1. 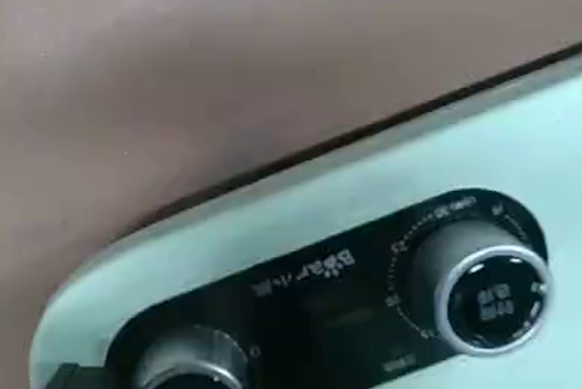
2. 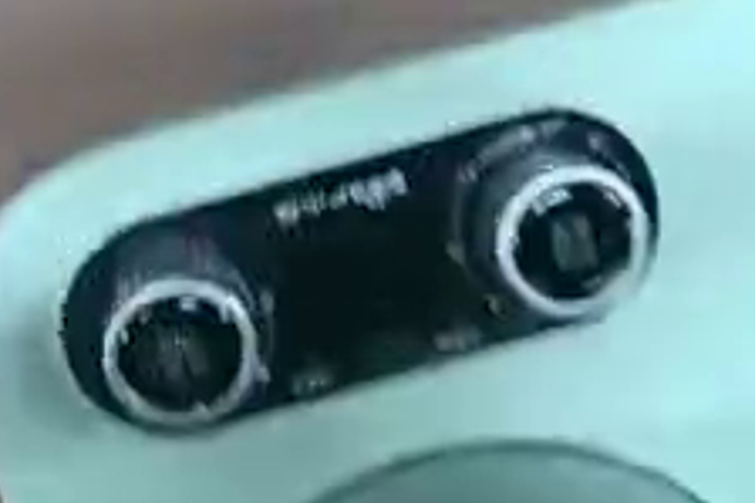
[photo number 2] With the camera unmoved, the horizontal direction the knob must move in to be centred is right.
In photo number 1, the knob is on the right.
